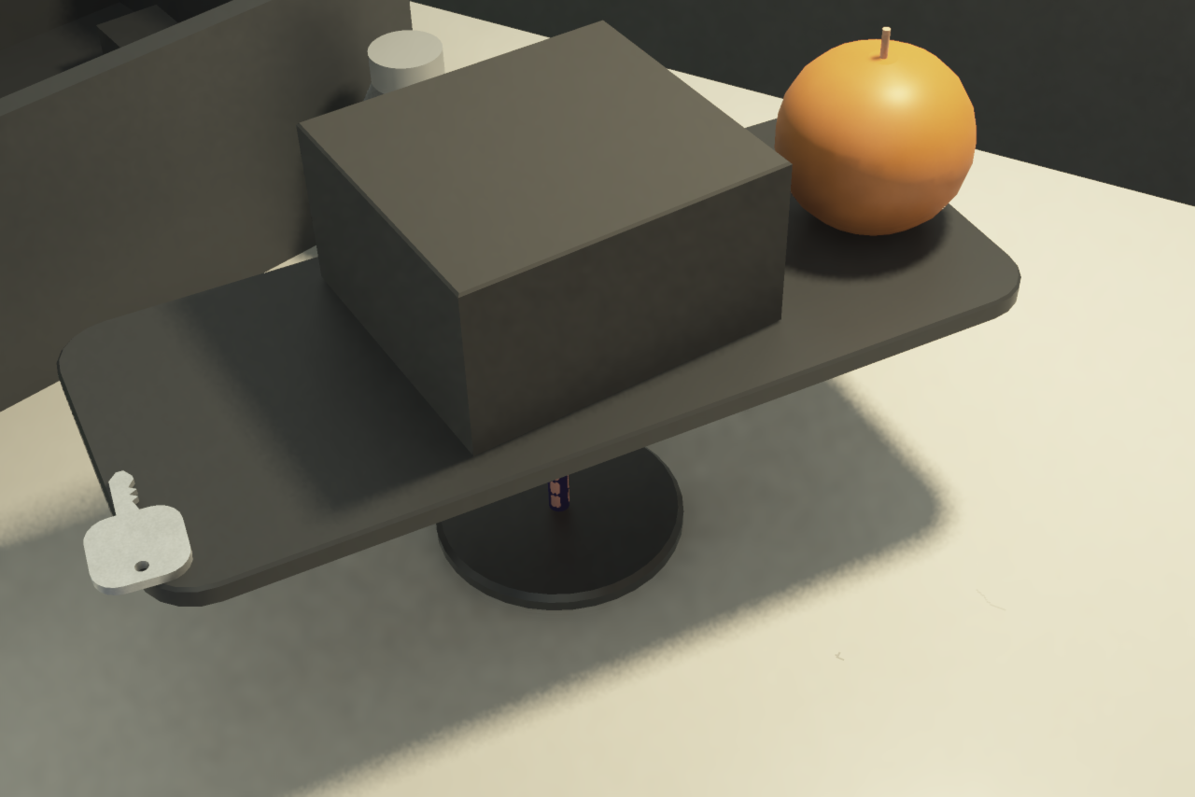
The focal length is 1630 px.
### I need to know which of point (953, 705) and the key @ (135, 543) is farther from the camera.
point (953, 705)

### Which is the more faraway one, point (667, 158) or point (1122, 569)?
point (1122, 569)

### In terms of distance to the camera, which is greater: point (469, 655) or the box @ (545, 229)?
point (469, 655)

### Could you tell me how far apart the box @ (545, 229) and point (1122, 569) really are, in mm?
251 millimetres

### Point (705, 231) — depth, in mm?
477 millimetres

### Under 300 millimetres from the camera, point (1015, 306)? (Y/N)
N

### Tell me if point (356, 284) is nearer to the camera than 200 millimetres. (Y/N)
N

